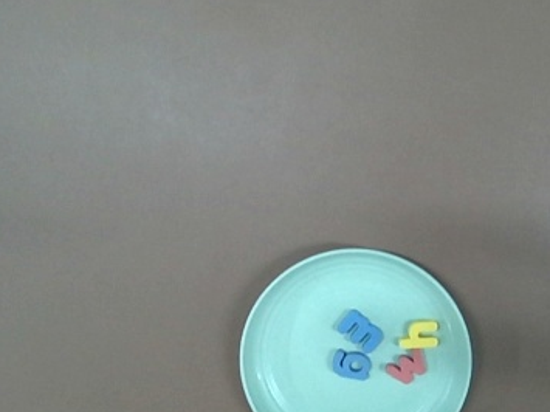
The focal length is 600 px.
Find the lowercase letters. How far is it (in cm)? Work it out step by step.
Position in the image: (409, 366)
Opposite edges: (392, 377), (423, 357)
Apparent size = √((423 - 392)² + (377 - 357)²) = 37 px
True size ≈ 3.3 cm
Depth = focal length · true size / apparent size = 600 · 3.3 / 37 = 53.5 cm
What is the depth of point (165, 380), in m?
0.55
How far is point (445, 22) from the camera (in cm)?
50.2
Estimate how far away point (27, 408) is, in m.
0.56
